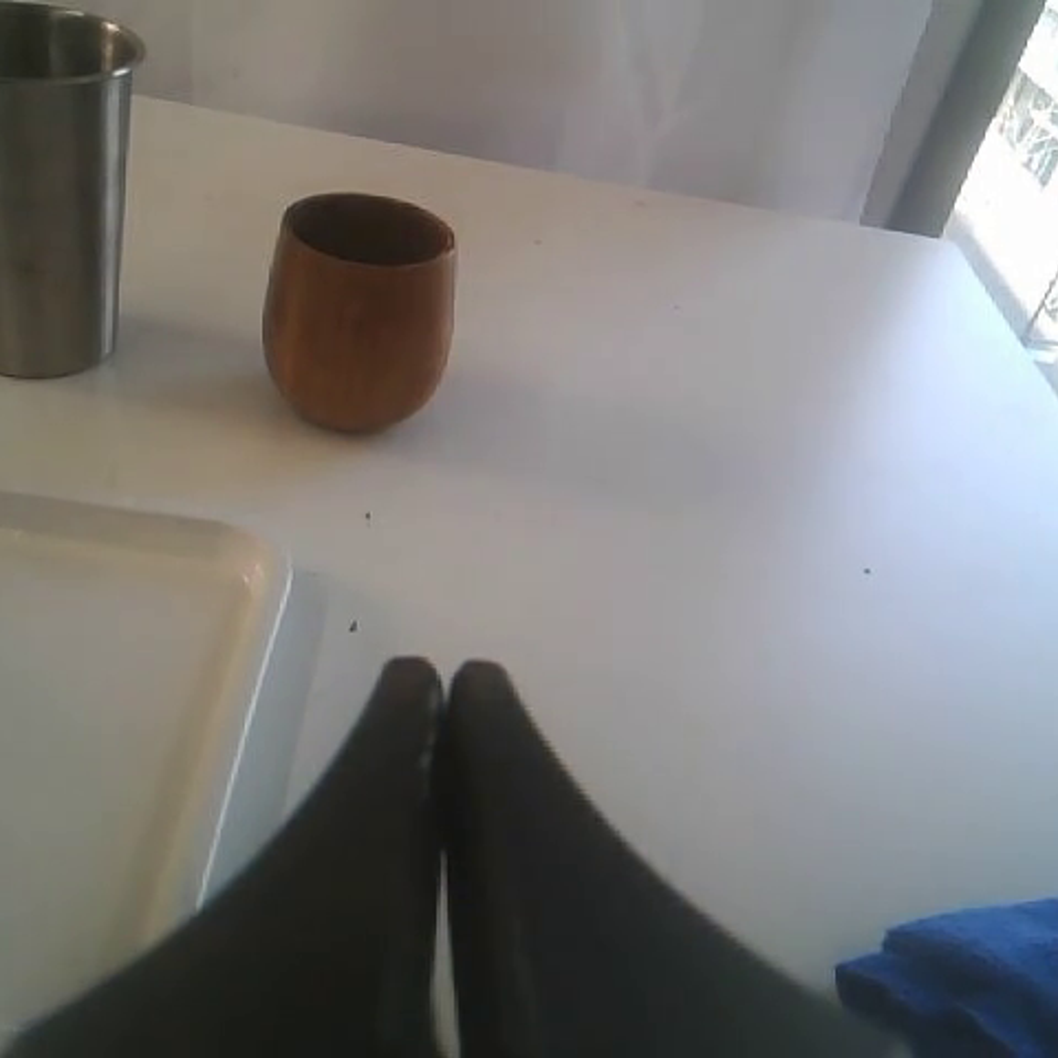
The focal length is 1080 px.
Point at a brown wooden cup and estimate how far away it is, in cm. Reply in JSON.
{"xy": [360, 303], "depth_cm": 39.3}
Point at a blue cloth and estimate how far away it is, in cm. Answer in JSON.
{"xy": [1037, 979], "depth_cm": 23.8}
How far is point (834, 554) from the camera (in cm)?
42.0
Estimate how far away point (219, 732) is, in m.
0.307
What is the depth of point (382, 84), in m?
0.741
